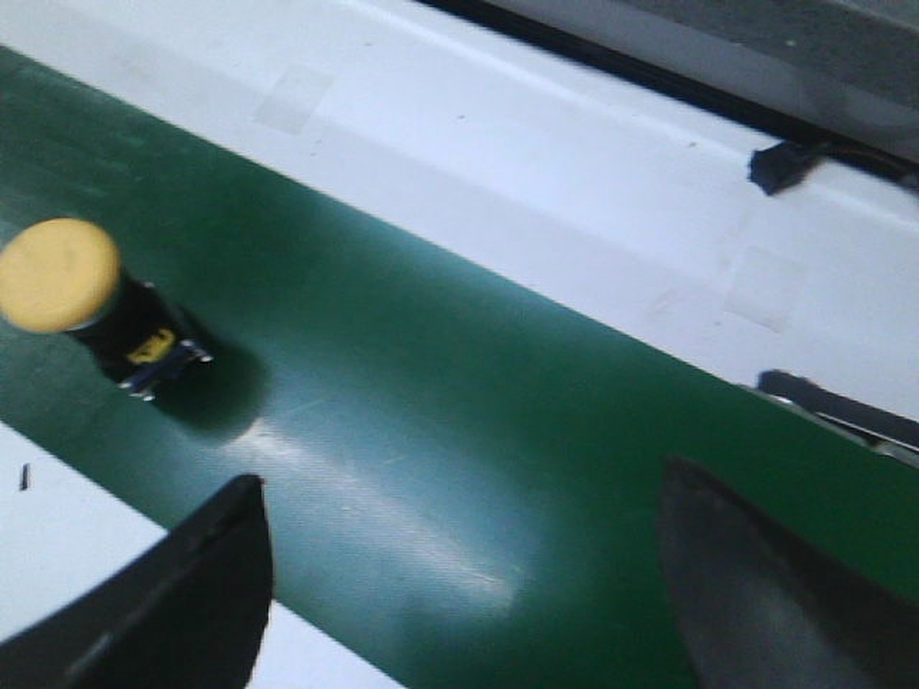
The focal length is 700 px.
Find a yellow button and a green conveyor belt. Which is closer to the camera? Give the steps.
Yellow button: pixel (62, 264), depth ≈ 20.9 cm
Green conveyor belt: pixel (454, 437), depth ≈ 26.0 cm
Depths: 20.9 < 26.0
Answer: yellow button
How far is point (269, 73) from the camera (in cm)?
41.9
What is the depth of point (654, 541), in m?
0.242
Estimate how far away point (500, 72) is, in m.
0.412
